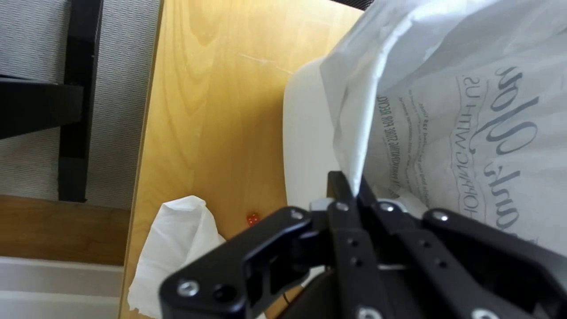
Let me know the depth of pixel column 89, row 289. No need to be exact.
Looks like 104 cm.
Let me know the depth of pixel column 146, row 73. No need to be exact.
Looks like 106 cm.
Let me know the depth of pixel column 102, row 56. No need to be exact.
Looks like 102 cm.
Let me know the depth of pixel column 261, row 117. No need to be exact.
Looks like 43 cm.
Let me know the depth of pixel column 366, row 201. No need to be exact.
Looks like 14 cm.
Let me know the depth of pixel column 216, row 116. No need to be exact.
Looks like 42 cm.
